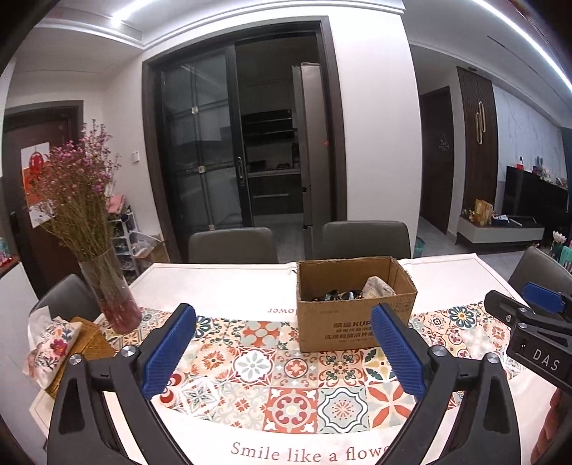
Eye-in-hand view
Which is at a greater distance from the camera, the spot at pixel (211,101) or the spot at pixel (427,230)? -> the spot at pixel (427,230)
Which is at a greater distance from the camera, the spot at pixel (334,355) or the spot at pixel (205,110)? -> the spot at pixel (205,110)
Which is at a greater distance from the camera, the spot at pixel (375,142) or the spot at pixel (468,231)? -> the spot at pixel (468,231)
